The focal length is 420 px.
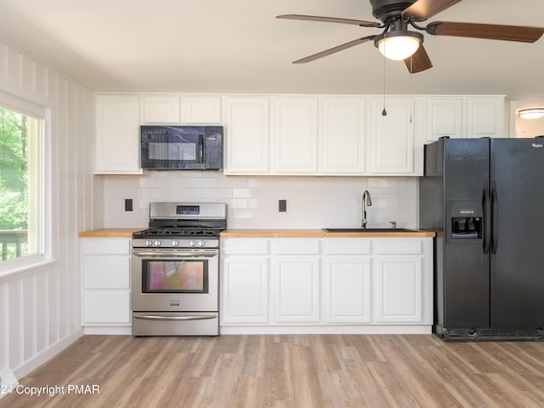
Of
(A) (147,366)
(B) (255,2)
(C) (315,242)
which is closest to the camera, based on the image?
(B) (255,2)

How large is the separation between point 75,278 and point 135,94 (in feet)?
5.76

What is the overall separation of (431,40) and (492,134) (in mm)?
1738

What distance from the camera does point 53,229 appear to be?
3.26 meters

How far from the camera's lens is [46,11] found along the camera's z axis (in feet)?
7.54

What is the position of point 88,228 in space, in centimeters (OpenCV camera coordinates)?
(-168, 22, 390)

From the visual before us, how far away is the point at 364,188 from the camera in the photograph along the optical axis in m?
4.30

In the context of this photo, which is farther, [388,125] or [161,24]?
[388,125]

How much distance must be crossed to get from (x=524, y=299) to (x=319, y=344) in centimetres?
177

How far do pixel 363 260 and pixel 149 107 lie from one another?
2.44 m

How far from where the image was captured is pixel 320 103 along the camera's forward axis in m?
3.99

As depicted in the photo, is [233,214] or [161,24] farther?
[233,214]

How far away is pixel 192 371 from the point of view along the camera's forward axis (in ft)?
9.60

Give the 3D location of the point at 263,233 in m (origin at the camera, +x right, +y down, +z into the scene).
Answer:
(-0.07, 0.26, 3.74)

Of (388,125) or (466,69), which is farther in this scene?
(388,125)

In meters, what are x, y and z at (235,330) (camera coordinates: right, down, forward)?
(-0.33, 1.13, 3.77)

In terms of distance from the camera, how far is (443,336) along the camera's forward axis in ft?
11.6

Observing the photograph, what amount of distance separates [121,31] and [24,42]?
71cm

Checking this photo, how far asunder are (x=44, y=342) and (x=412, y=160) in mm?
3436

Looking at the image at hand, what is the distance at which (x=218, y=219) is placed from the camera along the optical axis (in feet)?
13.8

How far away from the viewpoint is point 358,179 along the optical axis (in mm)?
4292

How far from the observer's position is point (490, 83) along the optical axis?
3.55m

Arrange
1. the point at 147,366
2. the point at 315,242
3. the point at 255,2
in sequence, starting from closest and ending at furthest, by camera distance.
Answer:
the point at 255,2, the point at 147,366, the point at 315,242
